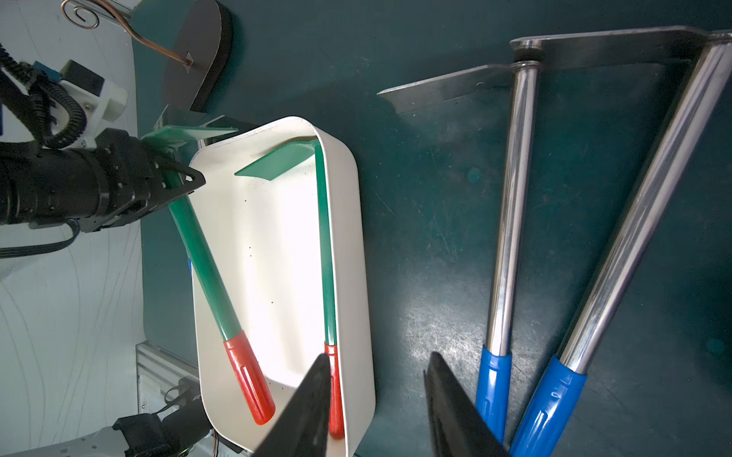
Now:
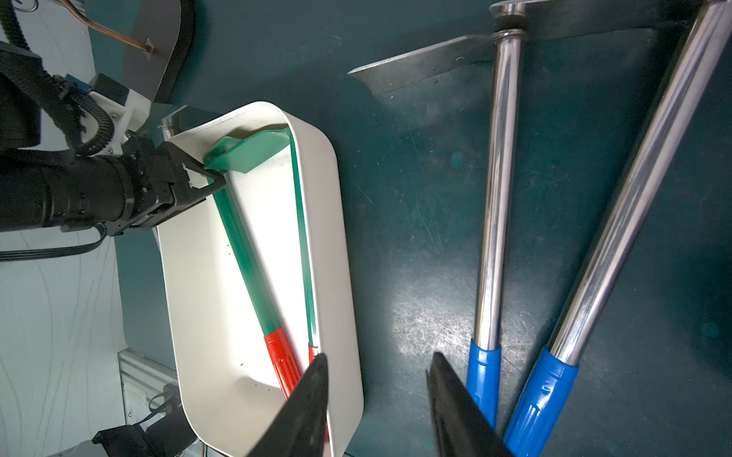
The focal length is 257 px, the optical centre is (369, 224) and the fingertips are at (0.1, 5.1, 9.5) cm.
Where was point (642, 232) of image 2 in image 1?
[649, 249]
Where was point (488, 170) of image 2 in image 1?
[503, 186]
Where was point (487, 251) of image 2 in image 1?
[501, 261]
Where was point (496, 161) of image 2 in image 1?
[511, 177]
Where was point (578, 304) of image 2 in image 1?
[587, 315]
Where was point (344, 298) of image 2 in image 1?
[360, 301]
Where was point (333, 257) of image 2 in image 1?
[353, 261]
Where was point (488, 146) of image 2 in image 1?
[504, 164]
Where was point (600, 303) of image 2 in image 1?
[608, 315]
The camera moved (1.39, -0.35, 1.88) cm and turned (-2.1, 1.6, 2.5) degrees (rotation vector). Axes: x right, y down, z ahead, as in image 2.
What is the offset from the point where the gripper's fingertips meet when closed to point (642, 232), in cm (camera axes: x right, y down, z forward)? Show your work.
In image 1: (649, 249)
Lens distortion: small
Corrected for the turn = (649, 249) rotated by (2.1, -1.6, -2.5) degrees = (634, 227)
Shift in x = 634 - 642 = -8 px, too small to triangulate
Depth ≈ 19.1 cm
Right of the camera = (x - centre x) × depth / focal length = (642 - 369) × 19.1 / 257 = 20.3 cm
Down from the camera = (y - centre y) × depth / focal length = (232 - 224) × 19.1 / 257 = 0.6 cm
Offset = (right, down, depth) - fingertips = (20.3, 0.6, 19.1) - (0.1, 5.1, 9.5) = (20.2, -4.5, 9.6) cm
Between the fingers? no
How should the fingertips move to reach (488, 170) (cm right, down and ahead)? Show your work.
In image 1: (503, 186)
Lens distortion: small
Corrected for the turn = (503, 186) rotated by (2.1, -1.6, -2.5) degrees = (493, 171)
Shift in x = 493 - 488 = 5 px, too small to triangulate
Depth ≈ 21.8 cm
Right of the camera ≈ 10.1 cm
Down from the camera ≈ -4.3 cm
Offset = (right, down, depth) - fingertips = (10.1, -4.3, 21.8) - (0.1, 5.1, 9.5) = (10.0, -9.4, 12.3) cm
Between the fingers? no
